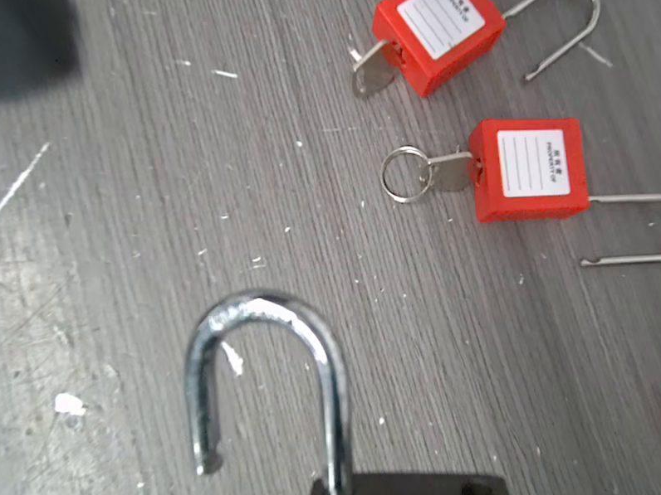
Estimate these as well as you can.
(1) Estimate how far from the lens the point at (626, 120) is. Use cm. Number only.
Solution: 25.4
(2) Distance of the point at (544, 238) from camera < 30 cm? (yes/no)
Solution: yes
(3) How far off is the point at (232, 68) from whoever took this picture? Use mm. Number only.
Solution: 254
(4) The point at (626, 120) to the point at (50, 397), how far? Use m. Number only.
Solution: 0.274
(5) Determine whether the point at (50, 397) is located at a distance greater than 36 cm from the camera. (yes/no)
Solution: no
